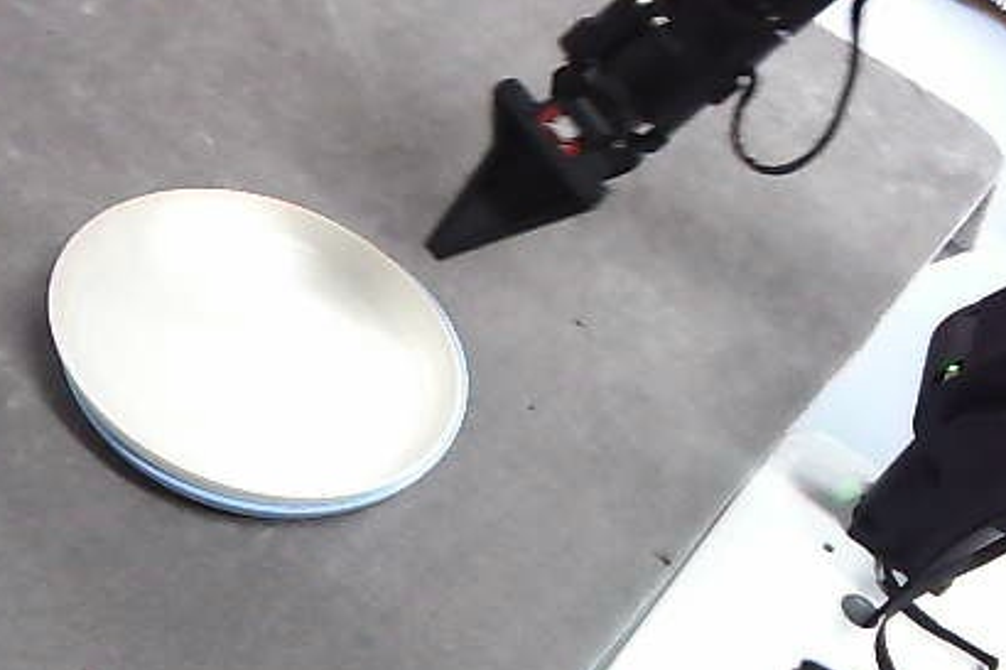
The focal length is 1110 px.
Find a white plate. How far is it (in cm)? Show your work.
Location: (253, 354)
Edges: (59, 257), (445, 451)
Size in pixels = sqrt((445 - 59)**2 + (451 - 257)**2) = 432 px
Actual size ~ 20.3 cm
Depth = focal length * actual size / size in pixels = 1110 * 20.3 / 432 = 52.2 cm
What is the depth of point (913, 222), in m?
0.803
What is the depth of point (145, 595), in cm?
46.4
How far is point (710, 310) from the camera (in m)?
0.682
